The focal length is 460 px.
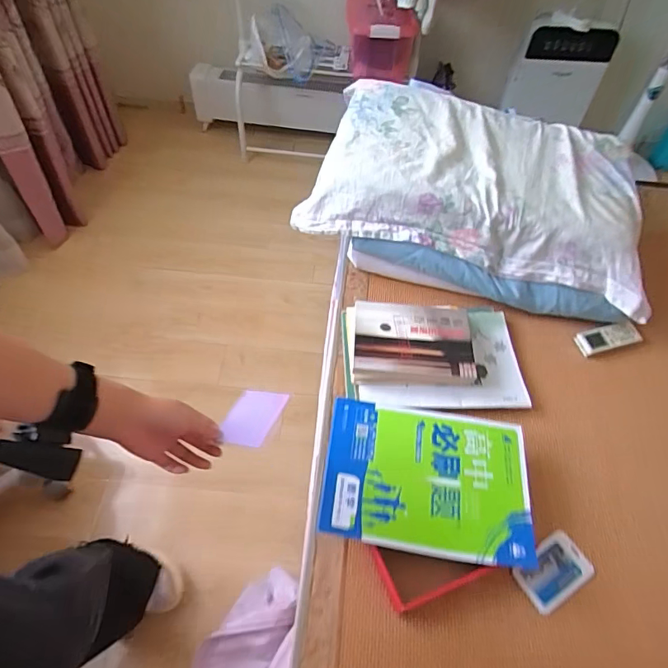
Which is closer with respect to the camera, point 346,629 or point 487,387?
point 346,629

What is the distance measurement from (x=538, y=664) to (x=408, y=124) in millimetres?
932

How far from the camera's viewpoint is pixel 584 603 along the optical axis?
65.9 cm

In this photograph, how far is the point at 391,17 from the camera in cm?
159.1

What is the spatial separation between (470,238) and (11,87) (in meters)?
1.390

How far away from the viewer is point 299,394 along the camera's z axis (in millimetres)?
1321

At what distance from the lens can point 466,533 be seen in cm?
63.2

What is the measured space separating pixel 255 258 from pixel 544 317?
1.067 metres

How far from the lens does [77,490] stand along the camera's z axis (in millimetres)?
1131

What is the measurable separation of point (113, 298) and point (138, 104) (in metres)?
1.244

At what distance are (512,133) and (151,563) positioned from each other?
1.174 metres

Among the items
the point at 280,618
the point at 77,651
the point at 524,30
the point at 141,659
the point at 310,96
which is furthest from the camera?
the point at 310,96

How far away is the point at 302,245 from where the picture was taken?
1.675 m

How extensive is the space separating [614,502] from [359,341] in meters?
0.486

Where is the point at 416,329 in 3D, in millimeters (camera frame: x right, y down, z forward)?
(149, -8, 828)

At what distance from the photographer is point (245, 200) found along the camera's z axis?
6.311 feet

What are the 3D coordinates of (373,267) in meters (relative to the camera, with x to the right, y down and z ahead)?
(0.084, -0.139, 0.964)

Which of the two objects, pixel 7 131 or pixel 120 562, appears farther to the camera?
pixel 7 131

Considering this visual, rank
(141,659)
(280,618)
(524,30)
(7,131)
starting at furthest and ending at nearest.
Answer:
1. (524,30)
2. (7,131)
3. (141,659)
4. (280,618)

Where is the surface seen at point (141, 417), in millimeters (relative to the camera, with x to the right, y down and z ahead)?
(-195, 85, 467)

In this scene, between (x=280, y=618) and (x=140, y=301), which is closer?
(x=280, y=618)

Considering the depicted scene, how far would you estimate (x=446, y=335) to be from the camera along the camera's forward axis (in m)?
0.822

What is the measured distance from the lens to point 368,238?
0.897 metres
